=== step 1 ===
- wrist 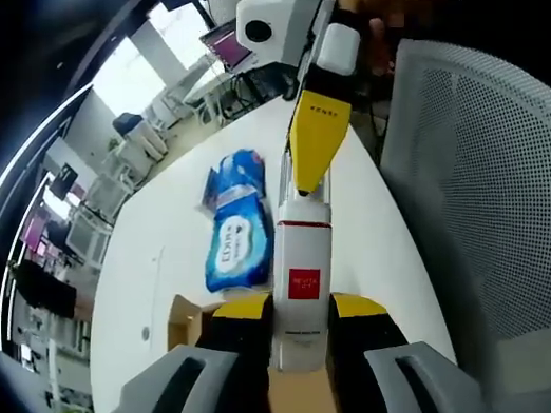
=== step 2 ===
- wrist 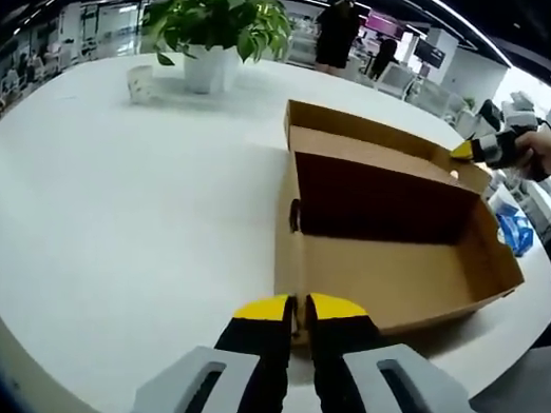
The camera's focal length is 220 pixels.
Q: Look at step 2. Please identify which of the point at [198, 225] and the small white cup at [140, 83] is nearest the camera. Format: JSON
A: {"answer": "point at [198, 225]"}
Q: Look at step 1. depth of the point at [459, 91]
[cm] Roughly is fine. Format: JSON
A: {"answer_cm": 14}
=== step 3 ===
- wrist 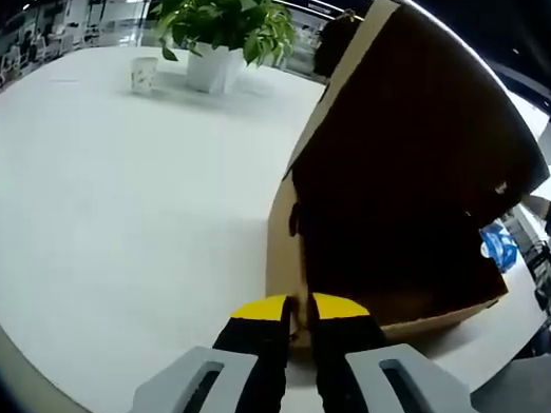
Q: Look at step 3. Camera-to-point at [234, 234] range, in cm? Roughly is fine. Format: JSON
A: {"answer_cm": 24}
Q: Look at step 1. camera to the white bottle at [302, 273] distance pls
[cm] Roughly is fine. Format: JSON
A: {"answer_cm": 11}
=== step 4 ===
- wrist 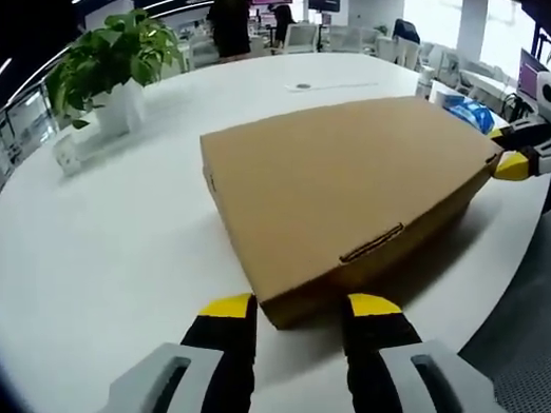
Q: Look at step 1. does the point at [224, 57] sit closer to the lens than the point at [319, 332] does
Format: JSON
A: {"answer": false}
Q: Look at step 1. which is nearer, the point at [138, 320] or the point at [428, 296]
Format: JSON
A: {"answer": "point at [428, 296]"}
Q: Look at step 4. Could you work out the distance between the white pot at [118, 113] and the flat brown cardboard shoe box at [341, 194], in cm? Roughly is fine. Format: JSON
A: {"answer_cm": 54}
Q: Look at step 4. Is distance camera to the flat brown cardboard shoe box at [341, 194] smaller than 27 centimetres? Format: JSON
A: {"answer": true}
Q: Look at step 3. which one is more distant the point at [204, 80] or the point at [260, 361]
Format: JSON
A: {"answer": "point at [204, 80]"}
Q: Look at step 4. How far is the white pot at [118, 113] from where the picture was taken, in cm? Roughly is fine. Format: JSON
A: {"answer_cm": 40}
